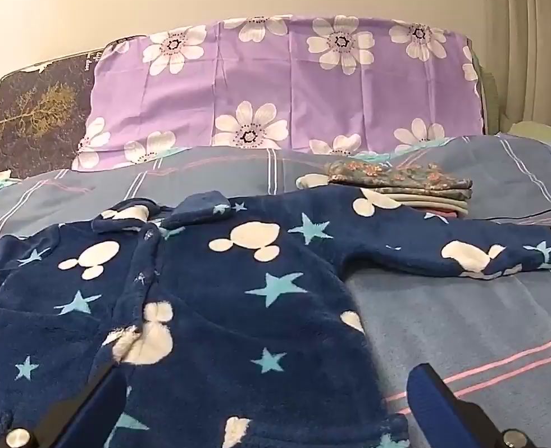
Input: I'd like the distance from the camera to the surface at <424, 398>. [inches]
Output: Around 3.6 in.
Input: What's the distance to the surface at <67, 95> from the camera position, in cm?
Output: Roughly 107.6 cm.
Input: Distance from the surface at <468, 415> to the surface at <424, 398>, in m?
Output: Looks like 0.022 m.
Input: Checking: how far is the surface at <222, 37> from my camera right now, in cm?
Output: Depth: 109.0 cm.
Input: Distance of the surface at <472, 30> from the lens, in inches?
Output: The surface at <472, 30> sits about 46.8 in away.
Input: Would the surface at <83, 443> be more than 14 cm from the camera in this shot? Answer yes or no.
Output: no
